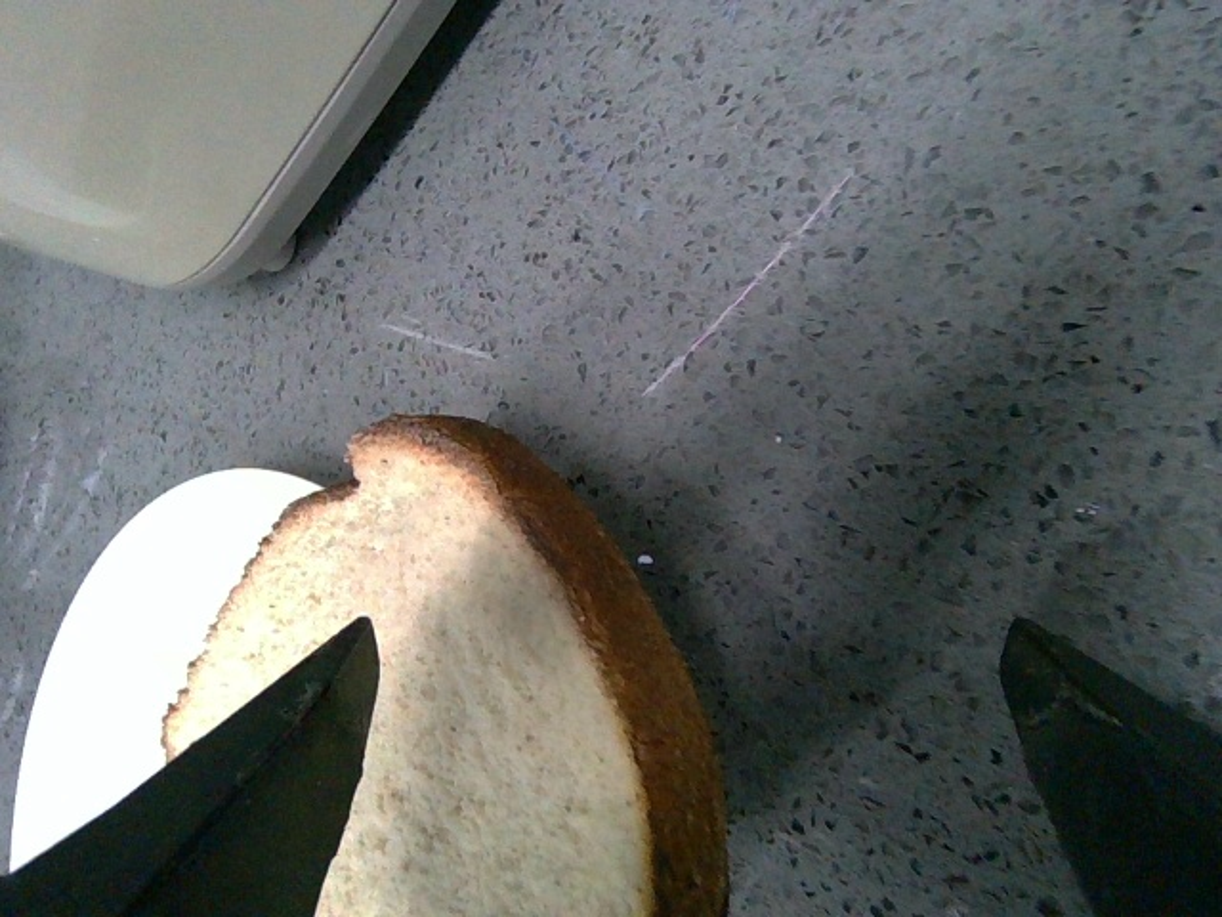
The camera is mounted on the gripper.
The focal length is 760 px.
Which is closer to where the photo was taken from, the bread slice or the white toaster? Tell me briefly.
Closer: the bread slice

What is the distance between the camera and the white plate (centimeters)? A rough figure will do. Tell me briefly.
Its depth is about 20 cm.

